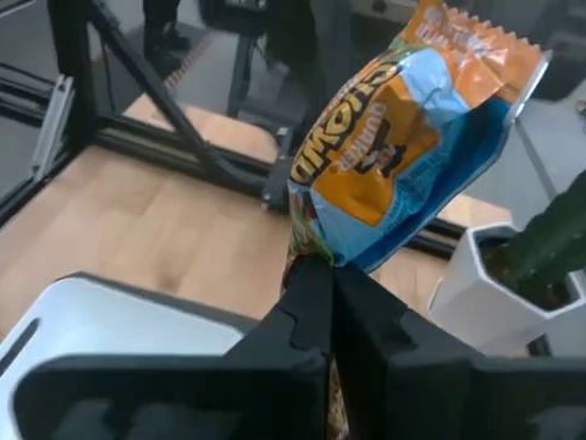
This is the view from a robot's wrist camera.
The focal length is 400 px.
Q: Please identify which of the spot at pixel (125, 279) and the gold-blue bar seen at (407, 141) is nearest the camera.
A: gold-blue bar seen at (407, 141)
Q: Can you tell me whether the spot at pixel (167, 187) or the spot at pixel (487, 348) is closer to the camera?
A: spot at pixel (487, 348)
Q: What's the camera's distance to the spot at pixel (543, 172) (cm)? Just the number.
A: 269.5
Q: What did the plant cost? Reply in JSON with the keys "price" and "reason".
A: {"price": null, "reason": "The photo can't show what the plant cost."}
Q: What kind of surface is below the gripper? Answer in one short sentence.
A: It is a light brown, wood-look surface.
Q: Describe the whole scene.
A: A dark gripper holds a crinkled orange and blue packet above a light wood-look surface. A white tray-like object lies at the lower left, and a green plant in a white angular pot stands on the right. Black frame bars run across the back, with a grey floor beyond them.
